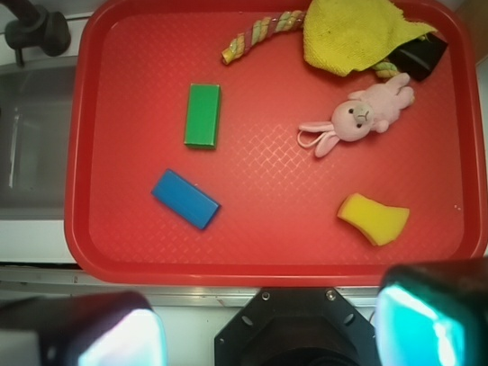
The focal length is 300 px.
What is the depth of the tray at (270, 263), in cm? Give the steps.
True size ≈ 40.0 cm
Edge pixels: (70, 137), (482, 137)
Size in pixels = 482 − 70 = 412 px
Depth = focal length × true size / size in pixels = 300 × 40.0 / 412 = 29.1 cm
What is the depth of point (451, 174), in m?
0.292
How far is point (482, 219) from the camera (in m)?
0.276
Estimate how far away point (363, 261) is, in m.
0.285
